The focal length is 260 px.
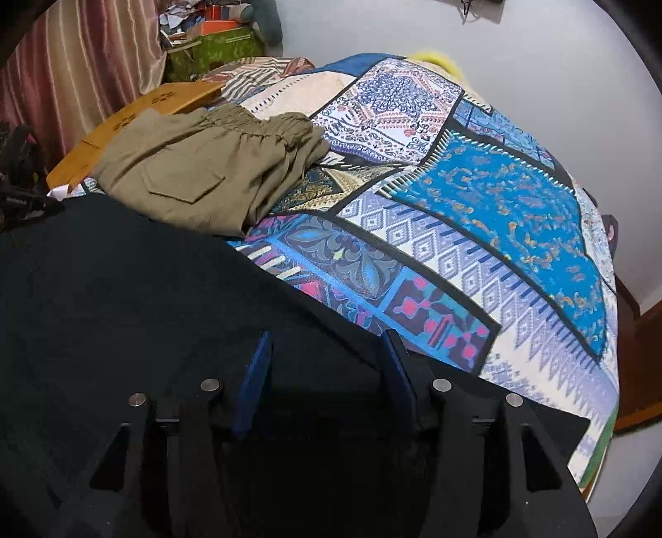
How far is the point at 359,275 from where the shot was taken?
13.8 cm

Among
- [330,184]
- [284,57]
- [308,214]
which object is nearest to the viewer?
[308,214]

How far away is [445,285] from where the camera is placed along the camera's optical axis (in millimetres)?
136

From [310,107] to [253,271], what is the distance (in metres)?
0.317

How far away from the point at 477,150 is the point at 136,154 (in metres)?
0.453

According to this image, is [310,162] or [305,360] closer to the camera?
[305,360]

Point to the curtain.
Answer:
(83,74)

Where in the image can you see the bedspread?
[496, 215]

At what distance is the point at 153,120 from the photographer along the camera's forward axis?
10.77 inches

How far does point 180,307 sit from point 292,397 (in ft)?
0.290

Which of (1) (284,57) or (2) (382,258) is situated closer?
(2) (382,258)

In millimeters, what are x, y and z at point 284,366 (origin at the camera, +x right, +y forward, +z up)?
(-19, 118, -44)

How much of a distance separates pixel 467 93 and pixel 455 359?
53.0cm

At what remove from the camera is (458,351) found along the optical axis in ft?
0.411

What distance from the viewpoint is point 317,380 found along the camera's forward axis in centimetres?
11.5

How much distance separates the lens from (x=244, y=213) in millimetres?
172

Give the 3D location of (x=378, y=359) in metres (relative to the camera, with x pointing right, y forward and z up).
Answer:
(0.027, 0.116, -0.040)

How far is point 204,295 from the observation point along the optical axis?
5.51 inches

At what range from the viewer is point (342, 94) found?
1.106 feet

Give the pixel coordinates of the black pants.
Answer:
[124,289]
